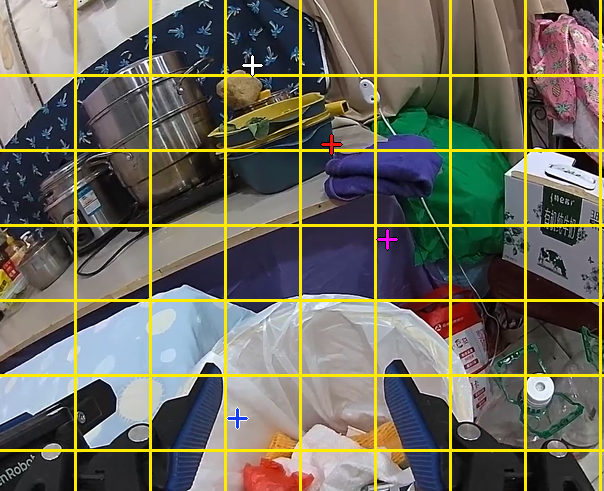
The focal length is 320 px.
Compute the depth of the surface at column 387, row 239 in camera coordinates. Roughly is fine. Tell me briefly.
Its depth is about 65 centimeters.

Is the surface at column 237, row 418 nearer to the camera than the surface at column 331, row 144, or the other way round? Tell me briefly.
It's the surface at column 237, row 418.

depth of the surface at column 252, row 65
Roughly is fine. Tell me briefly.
The depth is 84 centimeters.

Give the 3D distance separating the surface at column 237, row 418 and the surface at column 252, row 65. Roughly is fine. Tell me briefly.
Around 90 centimeters, point to point.

